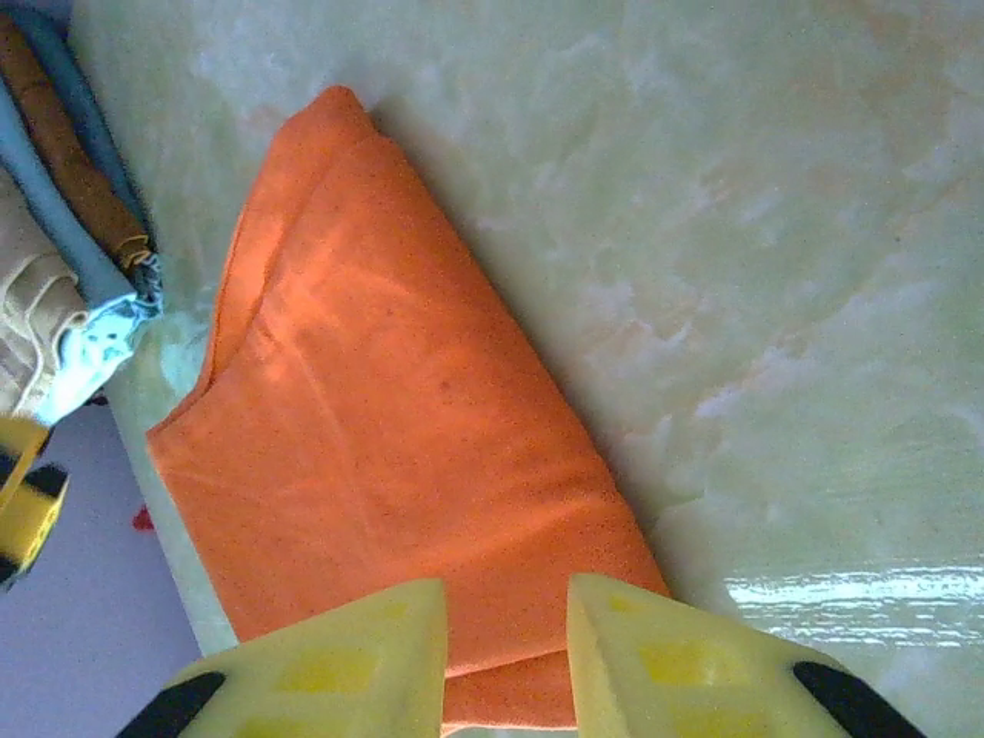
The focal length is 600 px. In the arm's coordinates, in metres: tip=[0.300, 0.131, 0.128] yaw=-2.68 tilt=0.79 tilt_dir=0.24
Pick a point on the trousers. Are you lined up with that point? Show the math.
Trousers: pixel (402, 446)
Going straight down, the gripper lands at: (782, 413)
Offset right in the image ≈ -0.141 m
Offset up in the image ≈ -0.039 m
Image right, in the arm's axes = (cos(yaw), sin(yaw)) = (cos(-2.68), sin(-2.68)) = (-0.895, -0.445)
Image up, in the arm's axes = (-sin(yaw), cos(yaw)) = (0.445, -0.895)
Move = offset right × image right + offset up × image up = -0.141 × (-0.895, -0.445) + (-0.039) × (0.445, -0.895) = (0.109, 0.098) m
New position = tip + move = (0.300, 0.131) + (0.109, 0.098) = (0.409, 0.229) m
Length of the move = √(0.109² + 0.098²) = 0.147 m
Lined up (within 0.02 m)? 0.147 ≥ 0.02, so no
